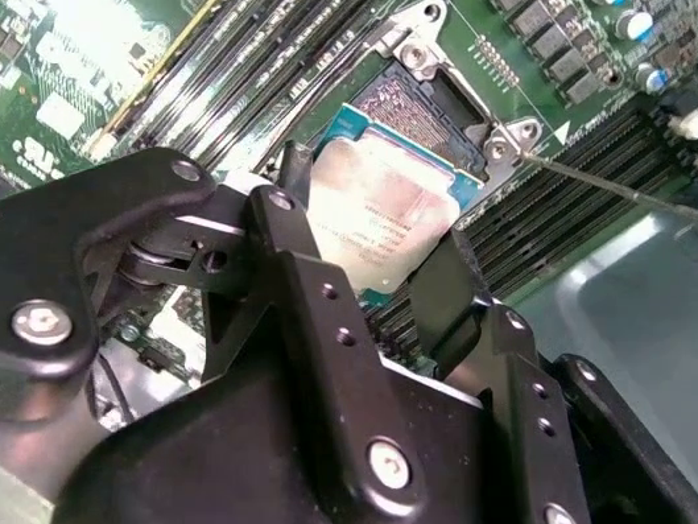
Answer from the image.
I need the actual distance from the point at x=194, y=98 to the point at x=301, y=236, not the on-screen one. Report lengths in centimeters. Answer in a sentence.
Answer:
The distance separating the point at x=194, y=98 and the point at x=301, y=236 is roughly 10.0 centimeters.
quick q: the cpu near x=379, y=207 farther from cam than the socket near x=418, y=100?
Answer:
no
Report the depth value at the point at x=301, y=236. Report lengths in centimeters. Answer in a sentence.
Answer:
Relative to the camera, the point at x=301, y=236 sits at a depth of 10.5 centimeters.
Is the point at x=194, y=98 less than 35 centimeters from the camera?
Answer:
yes
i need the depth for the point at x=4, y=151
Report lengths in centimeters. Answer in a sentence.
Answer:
In this image, the depth of the point at x=4, y=151 is roughly 18.8 centimeters.
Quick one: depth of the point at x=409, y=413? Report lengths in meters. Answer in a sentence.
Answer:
The camera sees the point at x=409, y=413 at a depth of 0.085 meters.
